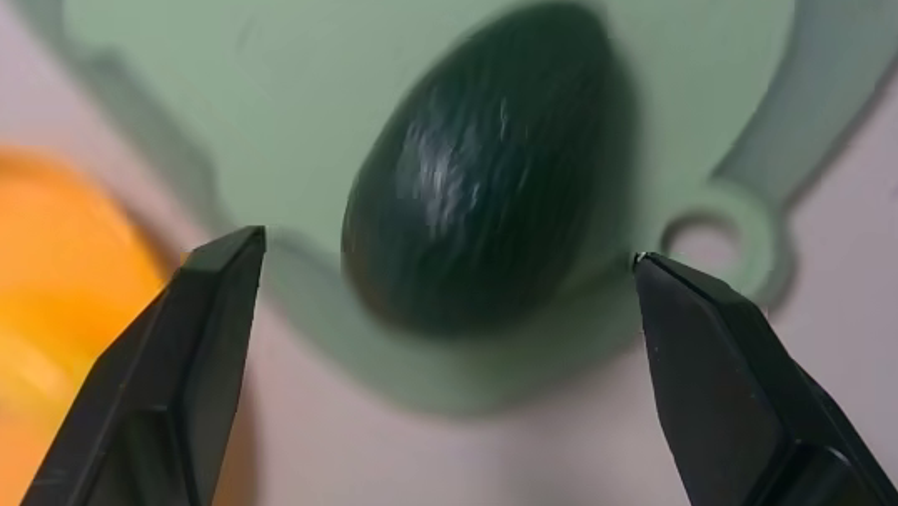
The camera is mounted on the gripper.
The avocado: how wide (centimetres)?

In reality, the avocado is 6.0 cm wide.

